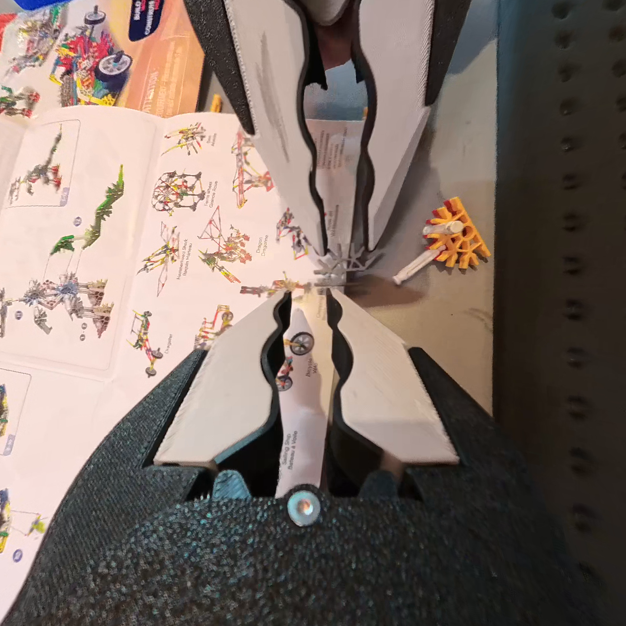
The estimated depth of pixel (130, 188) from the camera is 8 in.
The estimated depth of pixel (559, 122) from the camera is 6 in.
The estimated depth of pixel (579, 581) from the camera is 4 in.
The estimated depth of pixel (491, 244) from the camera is 7 in.
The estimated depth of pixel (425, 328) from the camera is 6 in.
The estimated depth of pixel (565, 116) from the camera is 6 in.
